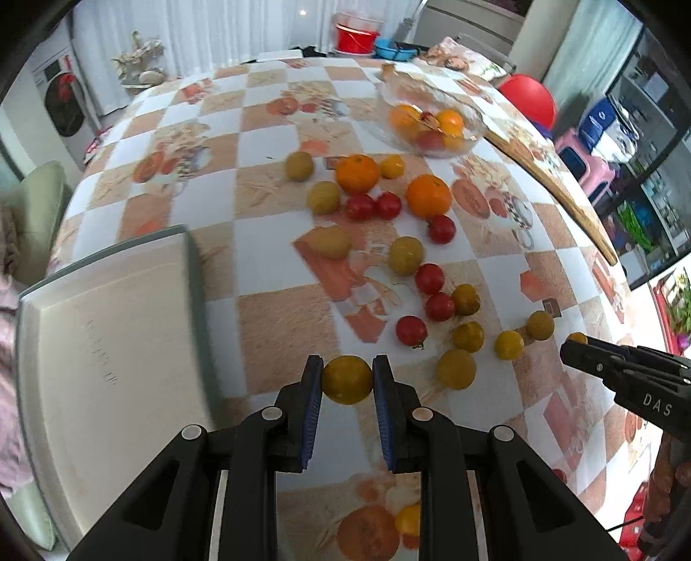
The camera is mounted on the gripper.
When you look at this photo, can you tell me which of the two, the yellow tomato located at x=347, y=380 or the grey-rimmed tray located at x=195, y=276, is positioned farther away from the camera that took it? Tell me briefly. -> It's the grey-rimmed tray.
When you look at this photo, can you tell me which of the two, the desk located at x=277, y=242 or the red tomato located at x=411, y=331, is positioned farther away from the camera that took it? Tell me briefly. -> It's the desk.
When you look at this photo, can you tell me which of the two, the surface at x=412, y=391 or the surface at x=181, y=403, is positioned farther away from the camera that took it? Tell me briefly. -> It's the surface at x=181, y=403.
